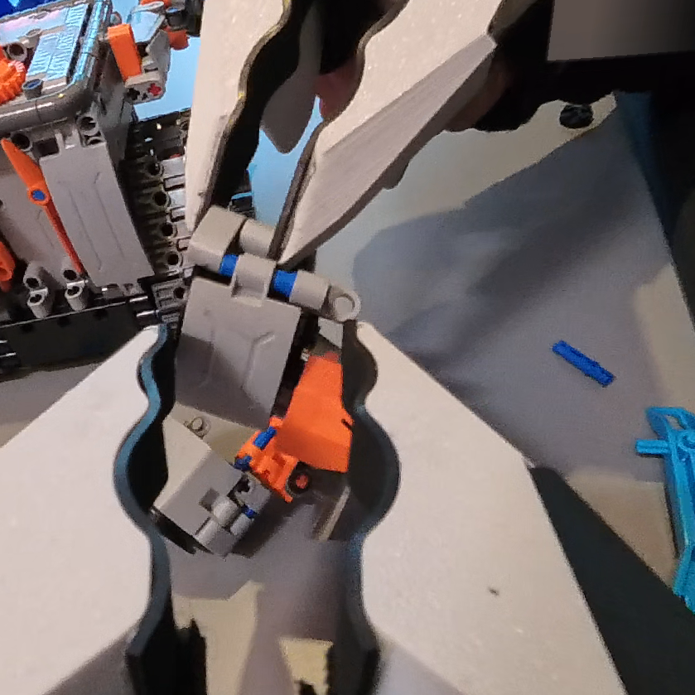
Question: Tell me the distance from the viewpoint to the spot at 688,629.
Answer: roughly 7.4 centimeters

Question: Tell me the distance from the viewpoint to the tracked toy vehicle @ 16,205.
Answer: roughly 24.1 centimeters

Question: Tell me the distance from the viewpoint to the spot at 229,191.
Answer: roughly 15.4 centimeters

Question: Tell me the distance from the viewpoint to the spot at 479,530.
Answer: roughly 8.4 centimeters

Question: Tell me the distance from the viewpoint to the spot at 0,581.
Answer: roughly 6.9 centimeters

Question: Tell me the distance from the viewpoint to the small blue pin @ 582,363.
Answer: roughly 25.4 centimeters

